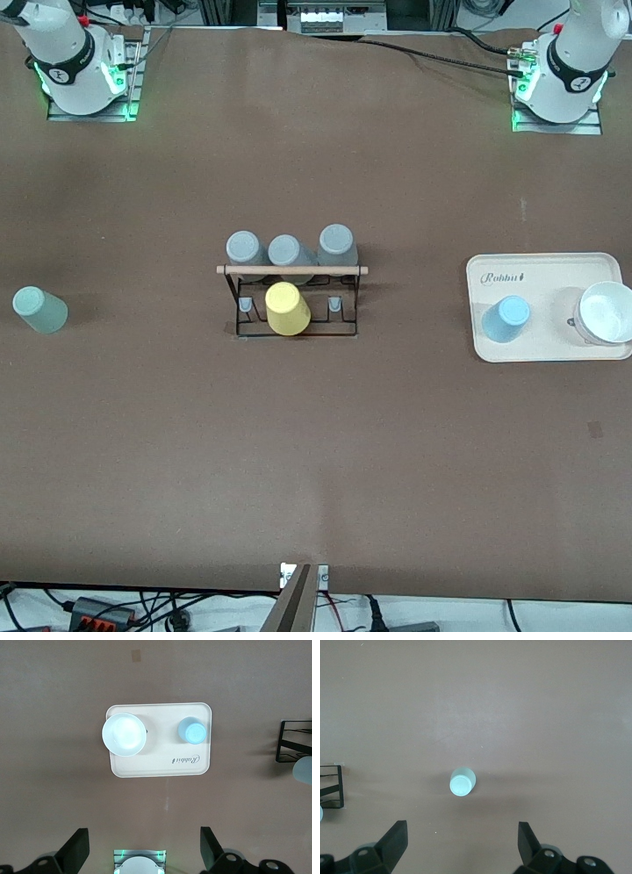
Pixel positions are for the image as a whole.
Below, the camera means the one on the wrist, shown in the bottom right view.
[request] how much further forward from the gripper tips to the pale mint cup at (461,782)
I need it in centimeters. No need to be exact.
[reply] 31cm.
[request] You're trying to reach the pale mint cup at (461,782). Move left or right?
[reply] Left.
